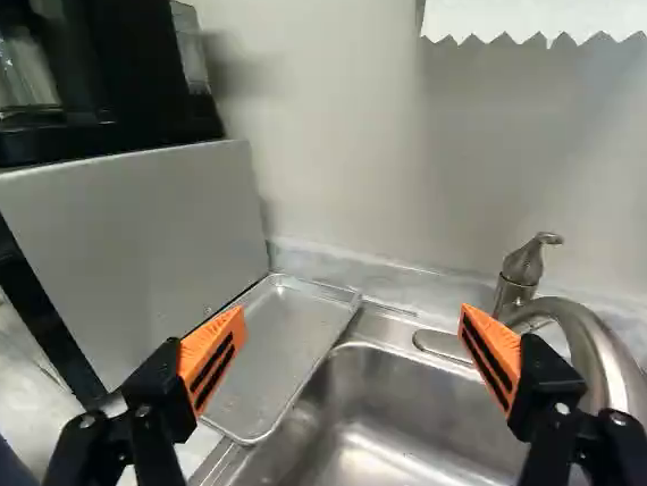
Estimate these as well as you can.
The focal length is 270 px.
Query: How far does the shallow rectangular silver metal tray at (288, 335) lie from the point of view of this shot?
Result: 50.2 centimeters, roughly.
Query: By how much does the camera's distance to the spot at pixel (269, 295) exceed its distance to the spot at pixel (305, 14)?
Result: By about 16.1 centimeters.
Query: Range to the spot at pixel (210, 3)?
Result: It's roughly 52.2 centimeters from the lens.
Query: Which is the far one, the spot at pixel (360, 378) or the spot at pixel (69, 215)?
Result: The more distant is the spot at pixel (360, 378).
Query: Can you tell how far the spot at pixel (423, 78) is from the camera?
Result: The spot at pixel (423, 78) sits about 40.4 centimeters away.
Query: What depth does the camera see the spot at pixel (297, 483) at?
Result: I'd say 41.6 centimeters.
